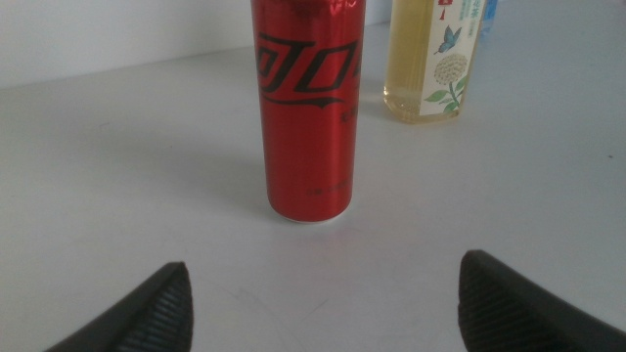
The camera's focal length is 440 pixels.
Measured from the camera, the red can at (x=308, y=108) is 9 inches away.
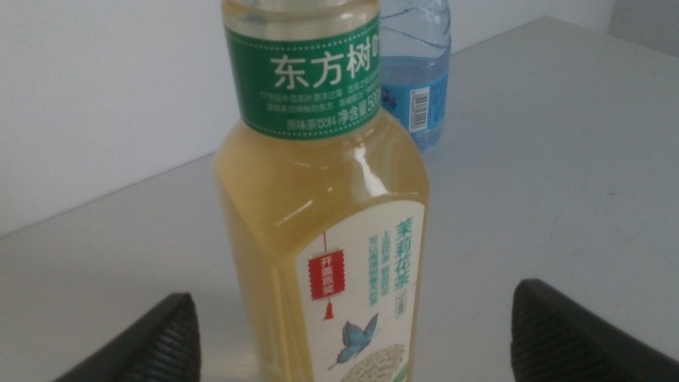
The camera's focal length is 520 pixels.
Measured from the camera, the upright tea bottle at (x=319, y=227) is 6 inches away.
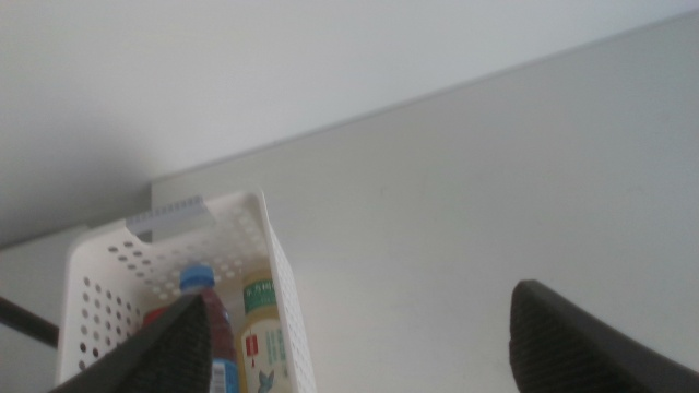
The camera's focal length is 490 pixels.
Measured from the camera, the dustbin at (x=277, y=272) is 16 inches away.
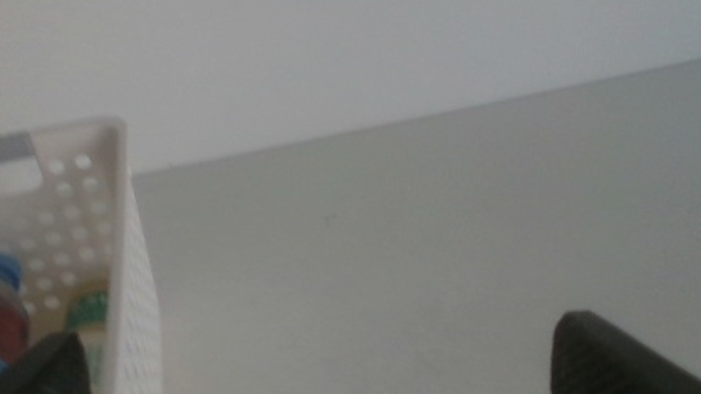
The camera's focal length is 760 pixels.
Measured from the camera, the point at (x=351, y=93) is 25 inches away.
